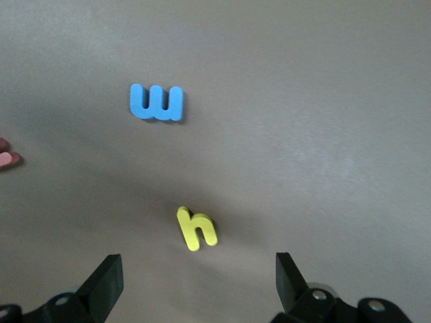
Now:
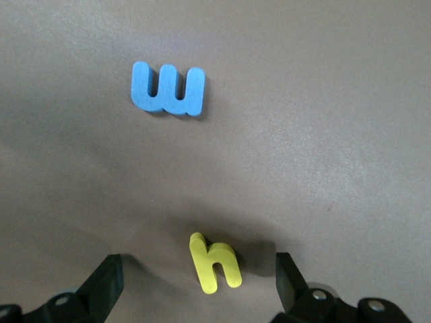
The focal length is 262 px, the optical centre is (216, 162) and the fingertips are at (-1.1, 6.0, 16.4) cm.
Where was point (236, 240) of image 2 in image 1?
[213, 210]
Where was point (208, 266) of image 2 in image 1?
[191, 230]
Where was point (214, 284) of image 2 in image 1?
[197, 244]
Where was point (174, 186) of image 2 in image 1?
[164, 172]
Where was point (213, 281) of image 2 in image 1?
[195, 241]
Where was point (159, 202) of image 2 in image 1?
[153, 184]
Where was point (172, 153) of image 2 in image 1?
[161, 148]
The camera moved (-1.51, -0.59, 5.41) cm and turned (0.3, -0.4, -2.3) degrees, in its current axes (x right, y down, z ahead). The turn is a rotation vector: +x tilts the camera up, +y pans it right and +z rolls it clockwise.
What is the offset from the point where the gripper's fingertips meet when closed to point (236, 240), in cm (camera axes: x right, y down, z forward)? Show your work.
Match in image 1: (213, 210)
Lens distortion: small
Corrected for the turn = (213, 210) rotated by (-0.3, 0.4, 2.3) degrees = (213, 211)
Shift in y = 211 - 240 = -29 px
Pixels from centre = 211 - 162 = 49 px
Depth = (focal length * move down - pixels from centre * move ahead) / shift = (262 * (-0.59) - 49 * 5.41) / (-29) = (-154.58 - 265.09) / (-29) = -419.67 / (-29) = 14.5 cm
Right of the camera = (x - centre x) * depth / focal length = (236 - 216) * 14.5 / 262 = 1.1 cm
Down from the camera = (y - centre y) * depth / focal length = (240 - 162) * 14.5 / 262 = 4.3 cm
From the fingertips = (right, down, depth) - fingertips = (1.1, 4.3, 14.5) - (-1.1, 6.0, 16.4) = (2.2, -1.7, -1.9) cm
If I closed now, would that point be between the fingertips? no
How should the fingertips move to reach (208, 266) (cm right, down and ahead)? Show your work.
Match in image 1: (191, 230)
Lens distortion: small
Corrected for the turn = (191, 230) rotated by (-0.3, 0.4, 2.3) degrees = (190, 230)
Shift in y = 230 - 266 = -36 px
Pixels from centre = 230 - 162 = 68 px
Depth = (focal length * move down - pixels from centre * move ahead) / shift = (262 * (-0.59) - 68 * 5.41) / (-36) = (-154.58 - 367.88) / (-36) = -522.46 / (-36) = 14.5 cm
Right of the camera = (x - centre x) * depth / focal length = (208 - 216) * 14.5 / 262 = -0.4 cm
Down from the camera = (y - centre y) * depth / focal length = (266 - 162) * 14.5 / 262 = 5.8 cm
From the fingertips = (right, down, depth) - fingertips = (-0.4, 5.8, 14.5) - (-1.1, 6.0, 16.4) = (0.7, -0.2, -1.9) cm
If I closed now, would that point be between the fingertips? yes
